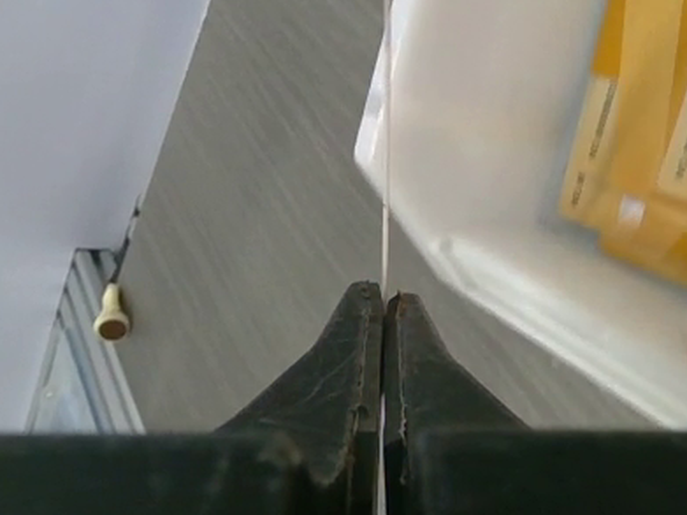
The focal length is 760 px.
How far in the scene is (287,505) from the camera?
0.122 ft

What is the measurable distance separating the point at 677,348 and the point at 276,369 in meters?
0.258

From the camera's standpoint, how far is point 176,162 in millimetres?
505

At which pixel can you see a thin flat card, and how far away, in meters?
[387,123], 0.204 meters

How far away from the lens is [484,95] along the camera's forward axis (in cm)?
21.7

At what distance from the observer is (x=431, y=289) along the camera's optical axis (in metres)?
0.305

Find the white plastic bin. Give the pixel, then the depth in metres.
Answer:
(478, 36), 0.206 metres

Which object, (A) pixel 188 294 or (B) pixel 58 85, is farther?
(B) pixel 58 85

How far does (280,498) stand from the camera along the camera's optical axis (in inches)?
1.43

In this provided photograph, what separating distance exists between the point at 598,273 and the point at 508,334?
0.208 feet

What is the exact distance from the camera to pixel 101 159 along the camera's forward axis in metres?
0.606

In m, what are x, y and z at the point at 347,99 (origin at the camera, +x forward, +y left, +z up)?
(0.352, -0.002, 0.074)

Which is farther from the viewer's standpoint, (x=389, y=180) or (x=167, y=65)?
(x=167, y=65)

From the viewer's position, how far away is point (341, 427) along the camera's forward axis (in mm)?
78

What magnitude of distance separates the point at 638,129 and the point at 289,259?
21.5cm

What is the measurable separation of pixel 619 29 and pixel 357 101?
0.148 m

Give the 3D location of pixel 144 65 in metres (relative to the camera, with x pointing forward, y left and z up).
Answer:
(0.565, 0.145, 0.142)

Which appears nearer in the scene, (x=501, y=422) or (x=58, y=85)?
(x=501, y=422)

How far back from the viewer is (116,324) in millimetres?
559
